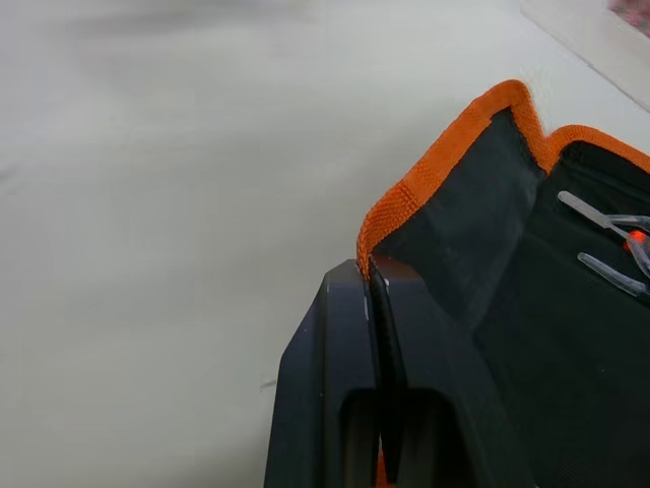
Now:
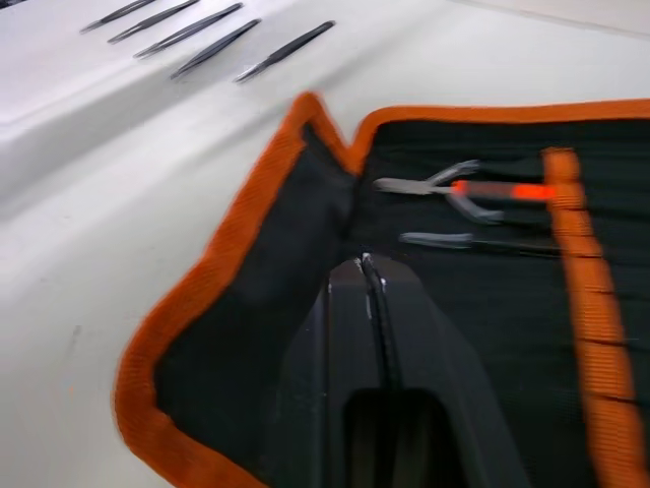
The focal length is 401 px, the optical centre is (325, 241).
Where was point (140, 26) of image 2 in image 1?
out of view
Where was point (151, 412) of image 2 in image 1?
moved
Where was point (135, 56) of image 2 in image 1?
out of view
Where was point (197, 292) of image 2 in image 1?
moved
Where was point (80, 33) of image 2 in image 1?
out of view
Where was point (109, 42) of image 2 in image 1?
out of view
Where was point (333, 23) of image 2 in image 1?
out of view
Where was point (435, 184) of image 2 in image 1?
moved
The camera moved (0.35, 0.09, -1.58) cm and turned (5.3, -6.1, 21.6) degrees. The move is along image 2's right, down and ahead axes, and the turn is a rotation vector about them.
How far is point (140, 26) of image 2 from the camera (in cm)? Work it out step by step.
Match in image 1: out of view, so can't triangulate
Estimated depth ≈ 35.7 cm
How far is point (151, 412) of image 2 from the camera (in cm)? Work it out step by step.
Match in image 1: it moved, so can't triangulate
Estimated depth ≈ 9.3 cm
